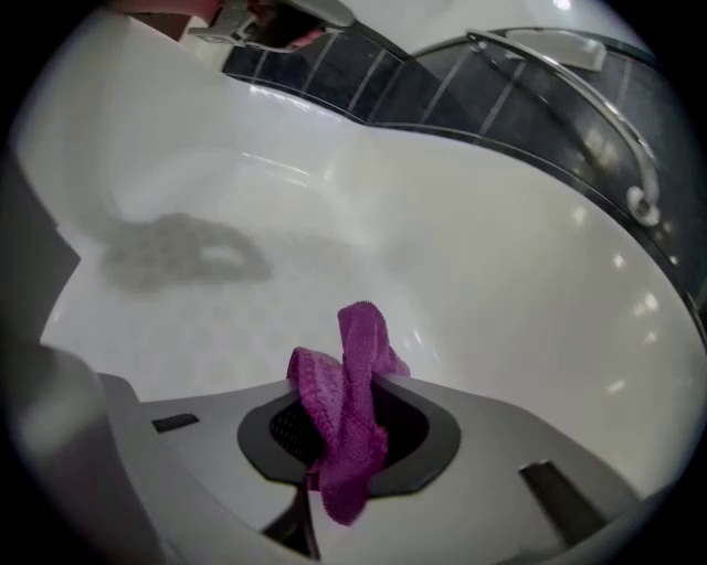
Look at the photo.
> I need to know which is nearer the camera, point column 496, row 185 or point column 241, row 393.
point column 241, row 393
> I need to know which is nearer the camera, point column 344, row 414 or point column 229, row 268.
point column 344, row 414
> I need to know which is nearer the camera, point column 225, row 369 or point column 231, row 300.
point column 225, row 369
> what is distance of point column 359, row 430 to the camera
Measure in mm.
71
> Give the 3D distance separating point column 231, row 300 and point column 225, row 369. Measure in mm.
77
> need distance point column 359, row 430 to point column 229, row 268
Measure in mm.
221
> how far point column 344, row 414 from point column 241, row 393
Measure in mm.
53
